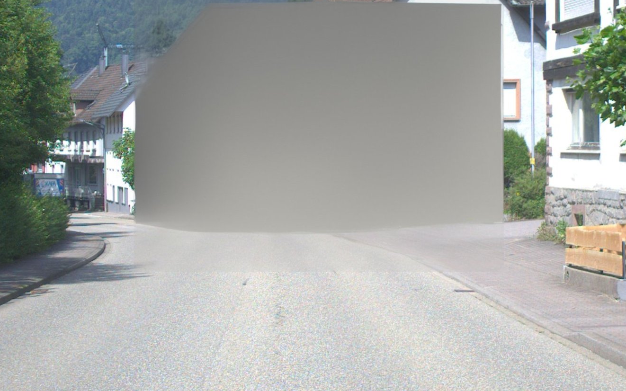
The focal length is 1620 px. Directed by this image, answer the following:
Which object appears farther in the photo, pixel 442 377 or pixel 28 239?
pixel 28 239

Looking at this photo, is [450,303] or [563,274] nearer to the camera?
[450,303]

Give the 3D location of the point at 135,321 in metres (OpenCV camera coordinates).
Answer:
(-2.12, 1.49, 19.33)

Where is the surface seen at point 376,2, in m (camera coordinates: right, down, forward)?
(2.78, -8.39, 71.12)

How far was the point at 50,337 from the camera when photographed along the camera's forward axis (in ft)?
58.3

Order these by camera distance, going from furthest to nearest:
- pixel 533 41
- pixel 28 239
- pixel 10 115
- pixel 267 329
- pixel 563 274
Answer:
1. pixel 533 41
2. pixel 10 115
3. pixel 28 239
4. pixel 563 274
5. pixel 267 329

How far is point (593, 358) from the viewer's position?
15339mm

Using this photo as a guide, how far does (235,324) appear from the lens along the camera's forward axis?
1840 centimetres

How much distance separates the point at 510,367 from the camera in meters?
14.3

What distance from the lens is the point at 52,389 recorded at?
12.9 m

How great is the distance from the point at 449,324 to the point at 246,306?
130 inches

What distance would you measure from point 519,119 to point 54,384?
5726 cm

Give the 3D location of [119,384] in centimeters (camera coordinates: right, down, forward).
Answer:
(-156, 151, 1306)

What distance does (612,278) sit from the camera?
22.3 meters

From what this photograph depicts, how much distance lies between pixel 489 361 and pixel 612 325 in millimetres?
3808

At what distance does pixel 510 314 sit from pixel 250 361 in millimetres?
6876

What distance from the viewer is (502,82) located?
2721 inches

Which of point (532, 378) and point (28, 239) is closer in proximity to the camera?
point (532, 378)

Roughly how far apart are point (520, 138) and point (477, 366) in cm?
5059

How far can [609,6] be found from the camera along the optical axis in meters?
33.1

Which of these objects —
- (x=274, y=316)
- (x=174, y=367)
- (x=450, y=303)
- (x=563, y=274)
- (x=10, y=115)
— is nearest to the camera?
(x=174, y=367)

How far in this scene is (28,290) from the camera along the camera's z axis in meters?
25.0

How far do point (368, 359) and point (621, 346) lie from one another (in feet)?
7.94
